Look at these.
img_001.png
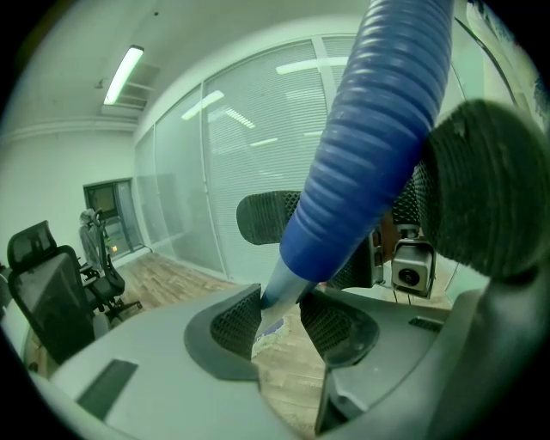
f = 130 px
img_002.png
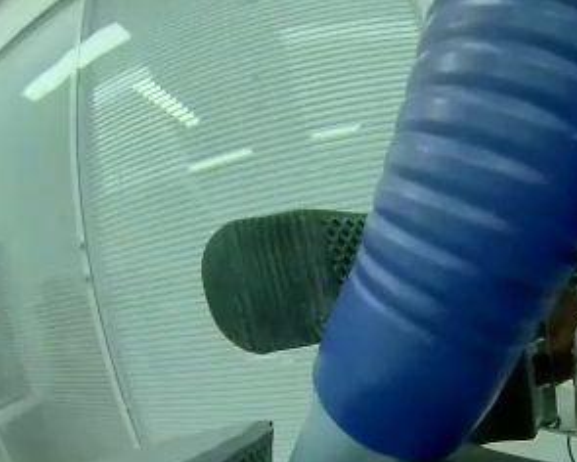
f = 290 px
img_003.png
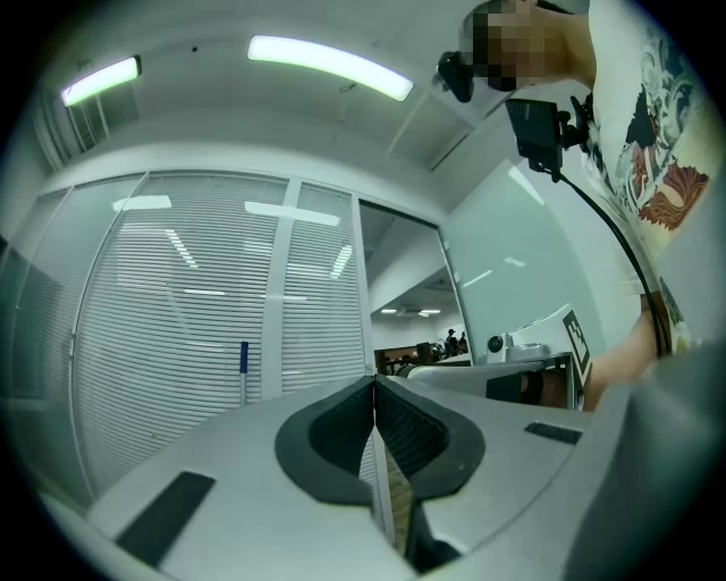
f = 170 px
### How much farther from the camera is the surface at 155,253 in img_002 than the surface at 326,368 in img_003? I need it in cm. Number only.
15

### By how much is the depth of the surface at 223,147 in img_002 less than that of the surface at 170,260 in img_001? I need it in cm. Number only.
120

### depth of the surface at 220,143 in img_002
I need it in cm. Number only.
87

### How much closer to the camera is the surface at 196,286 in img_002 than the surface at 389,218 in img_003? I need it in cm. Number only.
227

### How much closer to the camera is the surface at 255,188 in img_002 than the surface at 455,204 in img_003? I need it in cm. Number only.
125

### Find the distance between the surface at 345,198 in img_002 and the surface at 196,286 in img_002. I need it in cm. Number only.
50

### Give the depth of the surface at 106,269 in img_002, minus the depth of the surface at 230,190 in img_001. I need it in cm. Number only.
-24

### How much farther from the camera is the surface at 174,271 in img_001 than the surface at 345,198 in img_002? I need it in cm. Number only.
96

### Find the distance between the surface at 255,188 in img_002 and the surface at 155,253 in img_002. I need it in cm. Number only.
38

